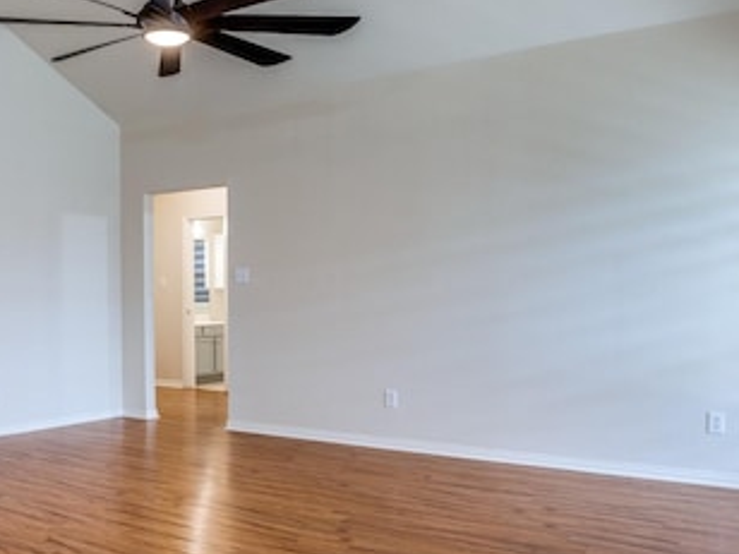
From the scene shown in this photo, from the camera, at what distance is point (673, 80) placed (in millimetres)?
4879

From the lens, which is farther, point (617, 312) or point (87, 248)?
point (87, 248)

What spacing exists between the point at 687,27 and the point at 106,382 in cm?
525

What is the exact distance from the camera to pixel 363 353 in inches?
229

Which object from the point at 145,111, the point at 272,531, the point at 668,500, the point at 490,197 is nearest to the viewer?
the point at 272,531

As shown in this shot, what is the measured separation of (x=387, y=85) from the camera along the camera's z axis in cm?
574

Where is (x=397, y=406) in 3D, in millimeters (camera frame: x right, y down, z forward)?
(177, 951, 5695)

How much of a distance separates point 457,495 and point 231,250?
115 inches

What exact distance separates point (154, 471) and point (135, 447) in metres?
0.80

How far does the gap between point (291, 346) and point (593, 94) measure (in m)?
2.80

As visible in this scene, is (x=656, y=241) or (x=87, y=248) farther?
(x=87, y=248)

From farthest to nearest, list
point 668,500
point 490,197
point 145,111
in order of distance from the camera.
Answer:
point 145,111
point 490,197
point 668,500

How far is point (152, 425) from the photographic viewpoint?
6441mm

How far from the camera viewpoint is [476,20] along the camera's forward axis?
16.7 feet

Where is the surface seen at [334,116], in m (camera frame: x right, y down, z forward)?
(-0.29, -1.22, 5.94)

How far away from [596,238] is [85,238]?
4.22 meters

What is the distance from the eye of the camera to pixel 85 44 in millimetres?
5895

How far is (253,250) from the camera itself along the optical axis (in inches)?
247

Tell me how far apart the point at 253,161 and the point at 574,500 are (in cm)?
354

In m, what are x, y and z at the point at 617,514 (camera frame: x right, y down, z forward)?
(1.24, 1.22, 4.11)

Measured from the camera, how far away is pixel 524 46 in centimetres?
526

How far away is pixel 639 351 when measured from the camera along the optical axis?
4939 millimetres

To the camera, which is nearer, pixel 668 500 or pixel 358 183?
pixel 668 500
